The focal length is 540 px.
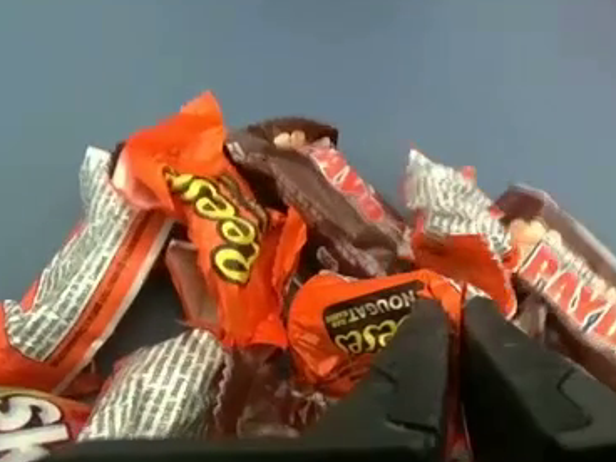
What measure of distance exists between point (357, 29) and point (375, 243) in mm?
123

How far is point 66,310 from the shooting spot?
13.6 centimetres

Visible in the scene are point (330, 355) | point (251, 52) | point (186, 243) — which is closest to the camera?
point (330, 355)

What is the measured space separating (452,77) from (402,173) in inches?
2.42

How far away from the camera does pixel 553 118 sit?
22.2 cm

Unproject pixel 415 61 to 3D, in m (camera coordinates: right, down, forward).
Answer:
(0.047, -0.074, 0.230)

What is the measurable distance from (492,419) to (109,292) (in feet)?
0.32

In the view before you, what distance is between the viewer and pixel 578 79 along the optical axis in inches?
9.37

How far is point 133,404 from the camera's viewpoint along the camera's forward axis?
121 millimetres

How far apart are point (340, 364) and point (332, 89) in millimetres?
128

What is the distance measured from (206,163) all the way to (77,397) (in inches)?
2.59

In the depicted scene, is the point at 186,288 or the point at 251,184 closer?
the point at 186,288

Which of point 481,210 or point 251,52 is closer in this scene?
point 481,210

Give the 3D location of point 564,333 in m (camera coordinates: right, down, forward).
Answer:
(0.074, 0.030, 0.146)

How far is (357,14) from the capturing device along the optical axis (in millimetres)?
242

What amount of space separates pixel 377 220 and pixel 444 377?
0.09 meters

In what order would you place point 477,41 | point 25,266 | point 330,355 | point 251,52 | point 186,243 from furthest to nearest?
point 477,41 → point 251,52 → point 25,266 → point 186,243 → point 330,355

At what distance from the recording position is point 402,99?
217 millimetres

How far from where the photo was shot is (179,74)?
0.690 ft

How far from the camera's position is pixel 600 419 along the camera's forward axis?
0.187ft

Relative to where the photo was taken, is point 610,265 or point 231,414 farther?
point 610,265

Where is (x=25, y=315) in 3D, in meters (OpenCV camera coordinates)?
(-0.064, 0.019, 0.136)

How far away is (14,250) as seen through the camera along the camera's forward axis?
6.63 inches
